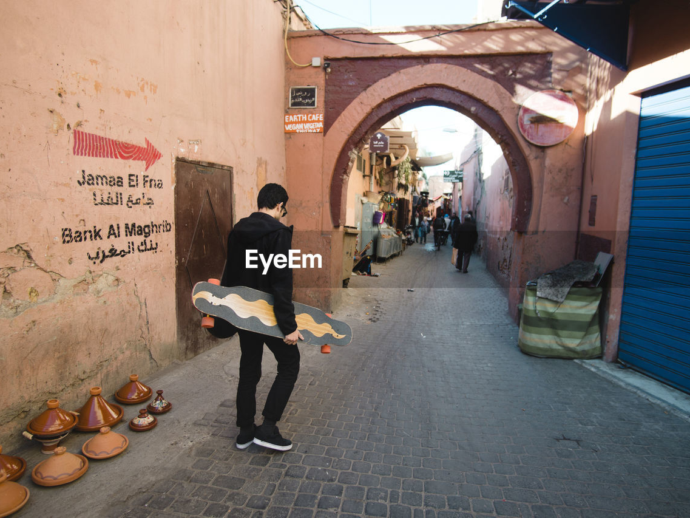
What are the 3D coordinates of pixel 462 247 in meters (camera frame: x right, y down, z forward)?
(3.57, -0.35, 12.71)

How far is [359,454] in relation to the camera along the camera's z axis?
10.2 feet

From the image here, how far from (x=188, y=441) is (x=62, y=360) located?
45.6 inches

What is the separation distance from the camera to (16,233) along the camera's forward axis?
9.34ft

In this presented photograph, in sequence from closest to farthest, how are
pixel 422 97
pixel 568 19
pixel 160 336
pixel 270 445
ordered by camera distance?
pixel 270 445 < pixel 160 336 < pixel 568 19 < pixel 422 97

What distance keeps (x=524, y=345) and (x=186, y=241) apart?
14.6ft

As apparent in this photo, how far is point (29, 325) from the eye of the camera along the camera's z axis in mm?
2947

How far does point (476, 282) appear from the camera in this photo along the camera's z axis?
37.3 ft

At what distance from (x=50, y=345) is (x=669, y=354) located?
5.74 metres

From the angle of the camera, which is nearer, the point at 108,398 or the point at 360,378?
the point at 108,398

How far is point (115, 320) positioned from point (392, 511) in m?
2.82

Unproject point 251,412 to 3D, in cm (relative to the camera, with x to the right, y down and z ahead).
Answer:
(-69, 113, 308)

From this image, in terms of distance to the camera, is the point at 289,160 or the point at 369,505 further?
the point at 289,160

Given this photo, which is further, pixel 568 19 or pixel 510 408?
pixel 568 19

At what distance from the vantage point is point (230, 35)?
18.0ft

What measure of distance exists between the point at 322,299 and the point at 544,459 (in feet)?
15.9

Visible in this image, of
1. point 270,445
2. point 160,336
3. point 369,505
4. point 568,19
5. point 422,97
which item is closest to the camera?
point 369,505

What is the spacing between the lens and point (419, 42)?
22.9ft

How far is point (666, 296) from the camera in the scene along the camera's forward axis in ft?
14.6

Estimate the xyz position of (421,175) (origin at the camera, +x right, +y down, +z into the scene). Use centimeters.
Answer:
(818, -890, 4478)

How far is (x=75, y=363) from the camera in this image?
3338 millimetres

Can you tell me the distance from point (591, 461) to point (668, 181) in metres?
3.17

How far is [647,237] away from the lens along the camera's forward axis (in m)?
4.73
